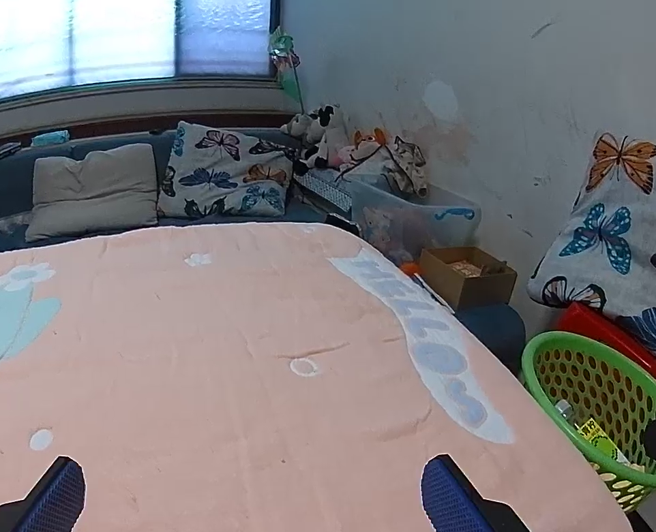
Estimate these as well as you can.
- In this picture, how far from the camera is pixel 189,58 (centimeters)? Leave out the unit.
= 246.2
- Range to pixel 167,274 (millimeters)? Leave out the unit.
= 518
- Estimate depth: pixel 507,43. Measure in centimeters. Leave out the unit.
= 116.3
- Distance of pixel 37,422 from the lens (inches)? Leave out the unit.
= 10.0
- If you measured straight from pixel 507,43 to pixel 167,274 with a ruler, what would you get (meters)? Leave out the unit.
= 1.292
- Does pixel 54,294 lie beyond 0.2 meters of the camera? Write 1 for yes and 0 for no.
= 1
